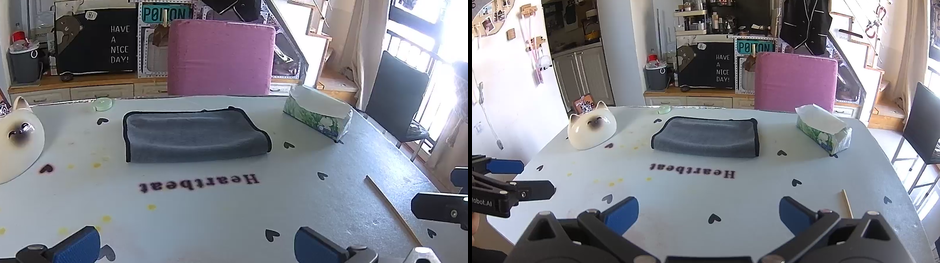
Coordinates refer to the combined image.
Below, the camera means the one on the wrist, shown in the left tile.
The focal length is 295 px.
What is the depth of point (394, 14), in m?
2.176
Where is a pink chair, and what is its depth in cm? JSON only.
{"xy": [222, 58], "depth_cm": 190.9}
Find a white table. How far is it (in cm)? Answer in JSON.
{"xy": [198, 221], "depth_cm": 46.4}
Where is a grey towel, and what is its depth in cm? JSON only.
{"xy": [194, 136], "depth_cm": 63.4}
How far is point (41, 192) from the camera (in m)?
0.469
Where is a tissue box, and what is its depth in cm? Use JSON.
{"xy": [318, 117], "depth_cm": 70.5}
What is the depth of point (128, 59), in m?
2.067
